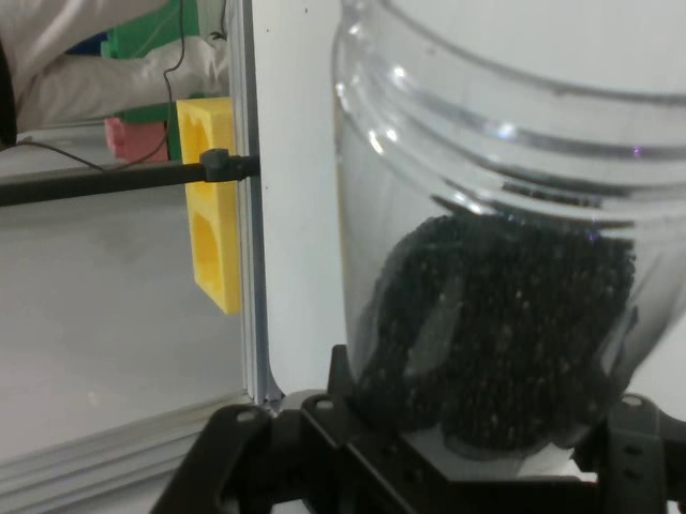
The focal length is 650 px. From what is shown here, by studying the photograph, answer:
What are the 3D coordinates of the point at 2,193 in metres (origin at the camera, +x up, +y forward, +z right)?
(0.065, 0.662, -0.344)

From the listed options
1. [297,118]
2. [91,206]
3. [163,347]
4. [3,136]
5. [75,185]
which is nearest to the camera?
[297,118]

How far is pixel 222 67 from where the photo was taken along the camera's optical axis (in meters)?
2.001

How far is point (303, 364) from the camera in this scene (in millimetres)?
693

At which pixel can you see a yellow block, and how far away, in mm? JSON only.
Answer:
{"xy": [211, 197], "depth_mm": 907}

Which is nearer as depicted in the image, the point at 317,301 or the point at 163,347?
the point at 317,301

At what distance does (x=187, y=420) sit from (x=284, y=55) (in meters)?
0.562

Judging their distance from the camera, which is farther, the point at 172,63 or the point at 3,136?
the point at 172,63

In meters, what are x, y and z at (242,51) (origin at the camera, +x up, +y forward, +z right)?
(0.242, 0.768, -0.118)

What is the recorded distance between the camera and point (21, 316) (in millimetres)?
1340

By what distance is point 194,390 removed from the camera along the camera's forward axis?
1.087 metres

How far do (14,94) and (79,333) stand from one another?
73.8cm

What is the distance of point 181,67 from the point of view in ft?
6.389

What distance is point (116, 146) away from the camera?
2.278 metres

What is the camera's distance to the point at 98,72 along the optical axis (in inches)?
71.03

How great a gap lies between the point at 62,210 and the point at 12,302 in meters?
0.595

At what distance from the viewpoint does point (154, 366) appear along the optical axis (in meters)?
1.158

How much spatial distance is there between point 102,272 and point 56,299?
0.476 feet
